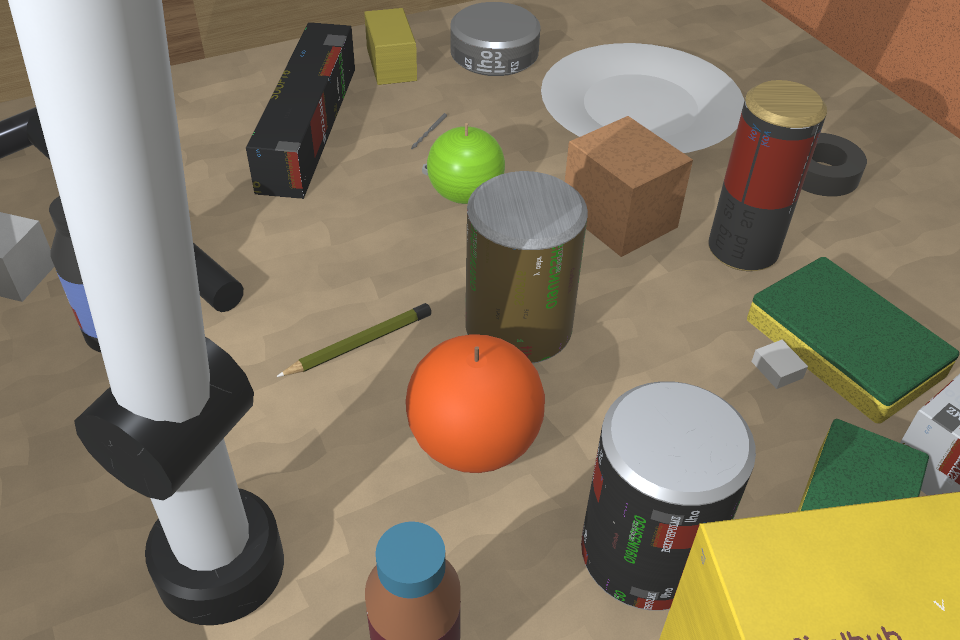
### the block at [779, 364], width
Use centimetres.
3.0 centimeters

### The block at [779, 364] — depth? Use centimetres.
61.6 centimeters

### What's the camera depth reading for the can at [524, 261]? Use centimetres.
55.5 centimeters

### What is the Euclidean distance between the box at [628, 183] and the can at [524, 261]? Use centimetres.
14.4 centimeters

